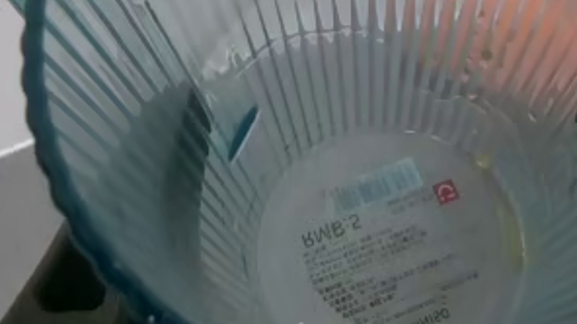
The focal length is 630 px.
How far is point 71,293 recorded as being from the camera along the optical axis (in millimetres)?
83

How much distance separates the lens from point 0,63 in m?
0.50

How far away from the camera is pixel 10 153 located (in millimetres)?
601

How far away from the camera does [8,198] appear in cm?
58.0
